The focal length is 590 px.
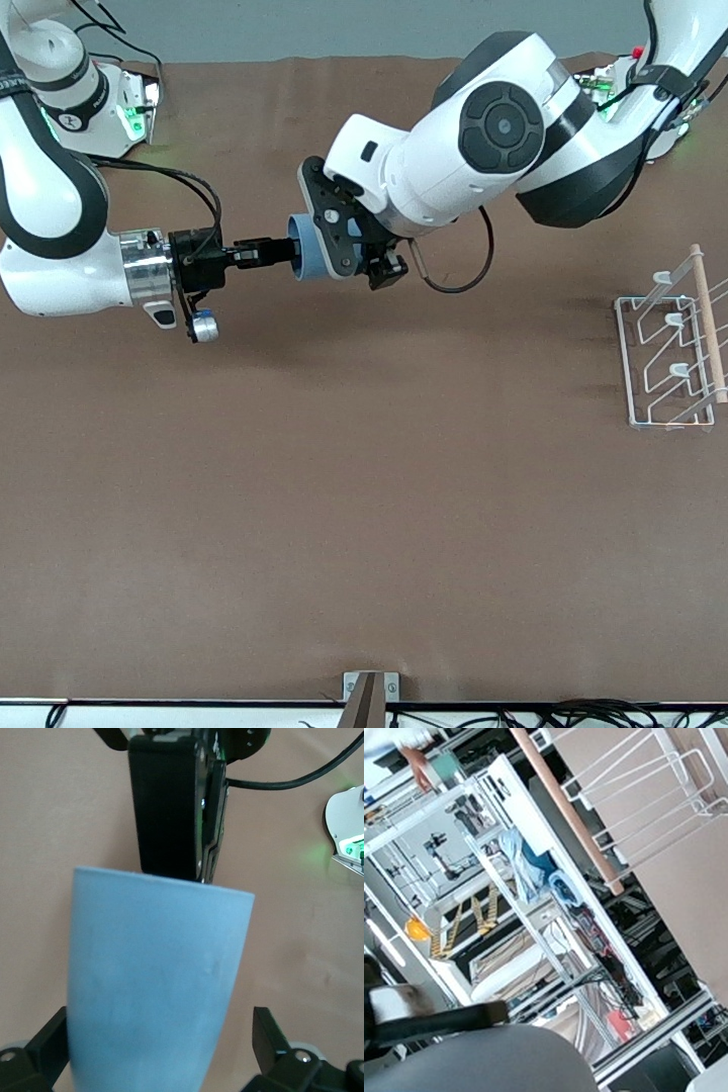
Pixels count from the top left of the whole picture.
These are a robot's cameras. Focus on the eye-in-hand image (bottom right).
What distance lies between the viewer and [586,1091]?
171 mm

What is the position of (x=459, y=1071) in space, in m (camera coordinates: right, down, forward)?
(-0.020, 0.038, 0.142)

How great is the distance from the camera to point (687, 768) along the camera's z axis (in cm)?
77.5

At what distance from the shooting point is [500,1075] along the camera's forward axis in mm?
143

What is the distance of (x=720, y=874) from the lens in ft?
3.014

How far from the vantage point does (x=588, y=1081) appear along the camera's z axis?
7.06 inches

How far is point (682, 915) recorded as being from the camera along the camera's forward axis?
1.319m

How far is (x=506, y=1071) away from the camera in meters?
0.148

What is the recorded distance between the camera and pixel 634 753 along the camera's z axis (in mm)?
922

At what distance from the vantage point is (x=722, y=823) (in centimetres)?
79.1
